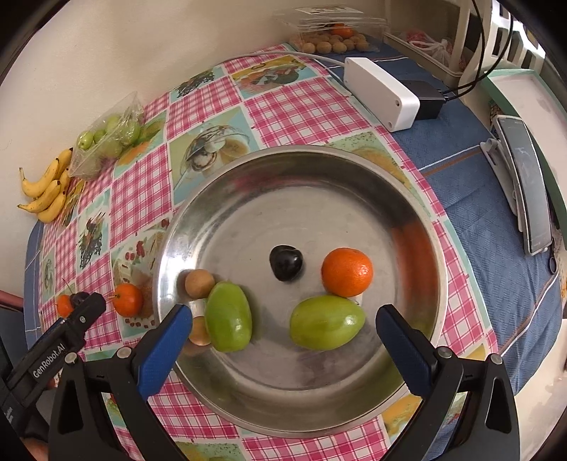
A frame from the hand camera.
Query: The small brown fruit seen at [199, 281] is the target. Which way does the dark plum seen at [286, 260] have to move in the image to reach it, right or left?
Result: Left.
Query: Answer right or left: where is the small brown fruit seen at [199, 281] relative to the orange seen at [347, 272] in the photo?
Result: Left.
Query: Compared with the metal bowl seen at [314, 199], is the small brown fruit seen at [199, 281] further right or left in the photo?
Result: Left.
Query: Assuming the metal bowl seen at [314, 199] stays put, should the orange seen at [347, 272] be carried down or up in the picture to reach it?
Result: Up.
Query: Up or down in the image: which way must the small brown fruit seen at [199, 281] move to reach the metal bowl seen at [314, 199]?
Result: Up.
